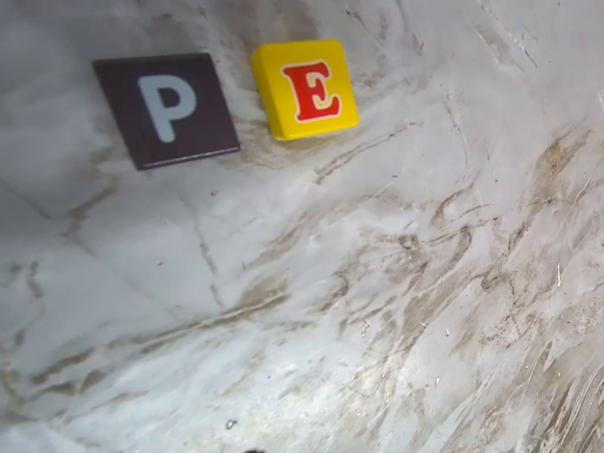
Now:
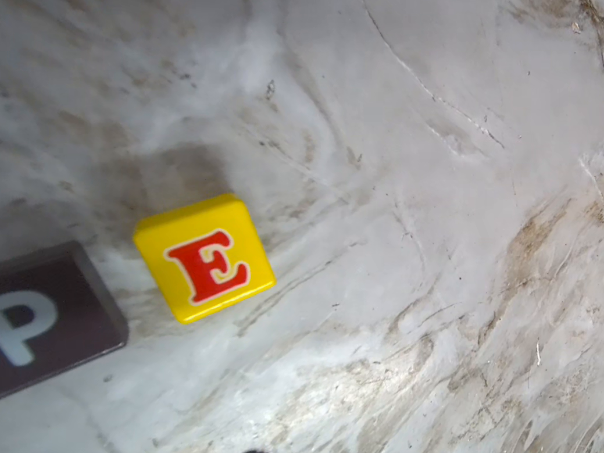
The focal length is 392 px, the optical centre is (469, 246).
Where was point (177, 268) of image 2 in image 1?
[289, 85]
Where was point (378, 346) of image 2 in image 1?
[426, 227]
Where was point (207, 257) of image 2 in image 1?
[311, 83]
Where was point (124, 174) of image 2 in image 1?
[245, 13]
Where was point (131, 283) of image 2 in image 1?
[240, 111]
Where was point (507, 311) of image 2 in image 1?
[533, 224]
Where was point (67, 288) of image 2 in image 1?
[205, 84]
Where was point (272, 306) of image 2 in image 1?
[345, 163]
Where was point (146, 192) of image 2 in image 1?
[259, 32]
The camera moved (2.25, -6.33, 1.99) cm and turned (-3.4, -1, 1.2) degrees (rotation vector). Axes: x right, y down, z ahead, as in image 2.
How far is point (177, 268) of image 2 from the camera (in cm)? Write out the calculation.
Same point in image 1: (289, 85)
Lens distortion: small, but non-square pixels can throw off triangulation
Depth by eye: about 11.2 cm
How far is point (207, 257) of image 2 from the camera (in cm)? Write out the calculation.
Same point in image 1: (311, 83)
Lens distortion: small, but non-square pixels can throw off triangulation
Depth by eye: about 11.5 cm
